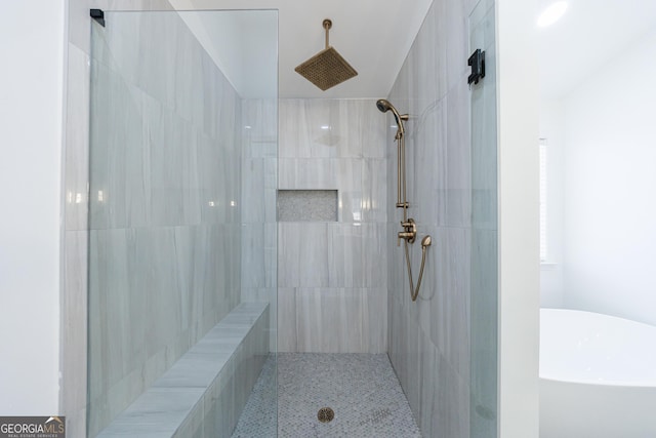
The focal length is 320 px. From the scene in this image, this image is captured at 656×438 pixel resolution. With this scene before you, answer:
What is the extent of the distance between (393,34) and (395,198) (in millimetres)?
1234

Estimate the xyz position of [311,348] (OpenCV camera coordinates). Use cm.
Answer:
(-17, 127, 310)

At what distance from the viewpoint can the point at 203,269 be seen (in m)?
1.30

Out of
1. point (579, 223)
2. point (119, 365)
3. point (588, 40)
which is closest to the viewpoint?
point (119, 365)

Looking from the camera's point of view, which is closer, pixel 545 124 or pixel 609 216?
pixel 609 216

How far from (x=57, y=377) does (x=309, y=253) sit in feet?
7.33

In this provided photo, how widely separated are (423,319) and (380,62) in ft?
6.31

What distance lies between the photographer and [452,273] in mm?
1363

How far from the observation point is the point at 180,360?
4.24 ft

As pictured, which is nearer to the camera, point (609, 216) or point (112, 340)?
point (112, 340)

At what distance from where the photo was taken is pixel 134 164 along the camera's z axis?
3.92ft

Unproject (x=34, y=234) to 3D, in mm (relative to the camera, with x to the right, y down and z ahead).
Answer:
(-883, 46, 949)

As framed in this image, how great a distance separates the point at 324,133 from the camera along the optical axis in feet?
10.2

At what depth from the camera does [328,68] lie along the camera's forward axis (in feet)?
6.75

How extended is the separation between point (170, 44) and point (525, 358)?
5.49 feet

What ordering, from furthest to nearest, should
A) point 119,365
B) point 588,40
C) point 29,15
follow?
point 588,40 → point 119,365 → point 29,15

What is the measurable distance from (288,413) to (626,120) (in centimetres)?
312

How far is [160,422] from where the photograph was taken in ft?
3.67

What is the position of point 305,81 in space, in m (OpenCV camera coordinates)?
(-0.19, -1.20, 2.75)

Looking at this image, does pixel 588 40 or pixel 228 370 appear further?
pixel 588 40

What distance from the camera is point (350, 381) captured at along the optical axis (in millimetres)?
2473

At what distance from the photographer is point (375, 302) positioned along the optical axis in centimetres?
310

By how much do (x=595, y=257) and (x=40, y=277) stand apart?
3470mm
